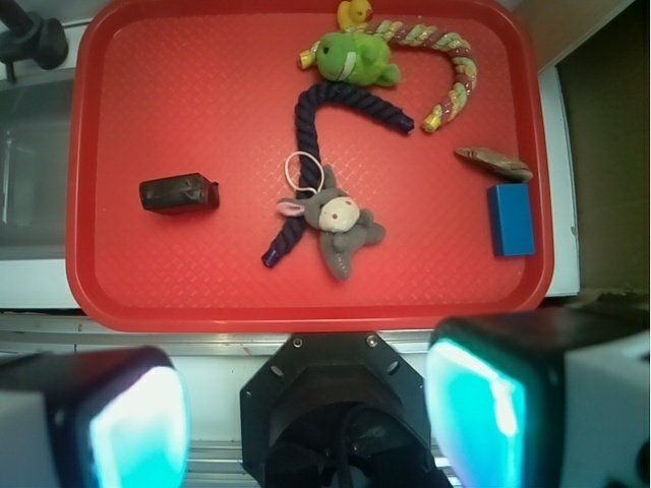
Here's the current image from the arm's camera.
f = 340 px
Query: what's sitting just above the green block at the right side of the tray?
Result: that block is blue, not green; a brown pointed piece is above it.
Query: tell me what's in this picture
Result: a red tray seen from above holds a few plush toys, two pieces of twisted rope, a blue block, a dark block and a brown pointed piece, with a gripper at the bottom edge.
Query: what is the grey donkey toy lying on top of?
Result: it's lying on the dark twisted rope.
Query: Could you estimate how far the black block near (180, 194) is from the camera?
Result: 9.7 inches
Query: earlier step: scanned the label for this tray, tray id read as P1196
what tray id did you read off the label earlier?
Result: the tray id was P1196.
